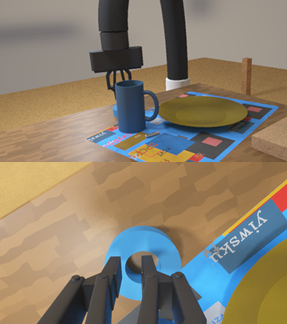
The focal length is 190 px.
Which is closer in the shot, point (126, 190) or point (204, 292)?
point (126, 190)

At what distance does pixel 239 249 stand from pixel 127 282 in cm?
11.3

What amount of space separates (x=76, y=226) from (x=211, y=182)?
126mm

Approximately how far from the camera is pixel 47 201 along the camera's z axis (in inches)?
6.37

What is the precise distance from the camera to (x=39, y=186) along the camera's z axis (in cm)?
103.6

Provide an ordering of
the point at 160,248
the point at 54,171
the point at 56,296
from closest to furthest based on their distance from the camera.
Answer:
1. the point at 160,248
2. the point at 56,296
3. the point at 54,171

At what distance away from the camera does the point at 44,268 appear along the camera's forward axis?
0.595ft

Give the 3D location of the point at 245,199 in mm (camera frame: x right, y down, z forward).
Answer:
(93, -40, 168)

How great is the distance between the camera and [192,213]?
0.170m

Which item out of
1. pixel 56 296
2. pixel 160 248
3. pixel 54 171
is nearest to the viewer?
pixel 160 248

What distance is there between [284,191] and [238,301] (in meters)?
0.111

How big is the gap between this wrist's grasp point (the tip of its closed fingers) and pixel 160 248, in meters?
0.033

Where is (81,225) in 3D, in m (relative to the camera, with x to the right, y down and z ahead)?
(-0.057, -0.016, 0.170)

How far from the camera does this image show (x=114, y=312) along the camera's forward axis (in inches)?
7.90

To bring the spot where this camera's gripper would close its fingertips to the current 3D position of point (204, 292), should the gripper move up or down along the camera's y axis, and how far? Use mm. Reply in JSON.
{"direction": "down", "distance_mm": 34}

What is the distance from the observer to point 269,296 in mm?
197

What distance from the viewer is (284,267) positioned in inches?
7.15

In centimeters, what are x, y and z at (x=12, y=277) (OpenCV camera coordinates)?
(-12.9, 3.4, 18.3)

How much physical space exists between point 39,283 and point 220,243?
18.4cm

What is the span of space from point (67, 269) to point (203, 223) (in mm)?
140

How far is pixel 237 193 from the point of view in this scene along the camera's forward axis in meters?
0.167

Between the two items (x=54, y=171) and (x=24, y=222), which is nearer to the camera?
(x=24, y=222)

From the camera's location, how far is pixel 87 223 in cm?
17.0

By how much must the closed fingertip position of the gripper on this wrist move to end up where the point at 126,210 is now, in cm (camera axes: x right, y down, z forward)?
(-0.7, -4.8, 2.5)

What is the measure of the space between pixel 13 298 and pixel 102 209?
0.133 m

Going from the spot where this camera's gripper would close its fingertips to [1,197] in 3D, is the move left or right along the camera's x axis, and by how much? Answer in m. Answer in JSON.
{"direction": "left", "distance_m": 0.793}
